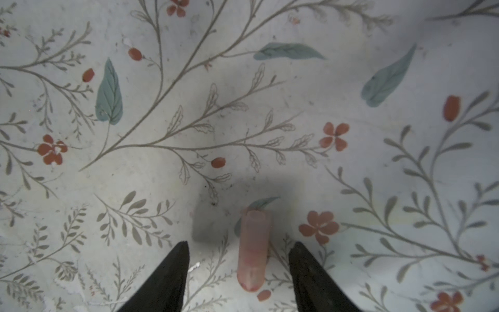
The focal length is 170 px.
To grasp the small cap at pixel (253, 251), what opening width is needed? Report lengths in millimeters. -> 17 mm
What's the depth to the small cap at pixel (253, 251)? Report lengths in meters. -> 0.100 m
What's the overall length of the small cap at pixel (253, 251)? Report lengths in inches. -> 1.9 in
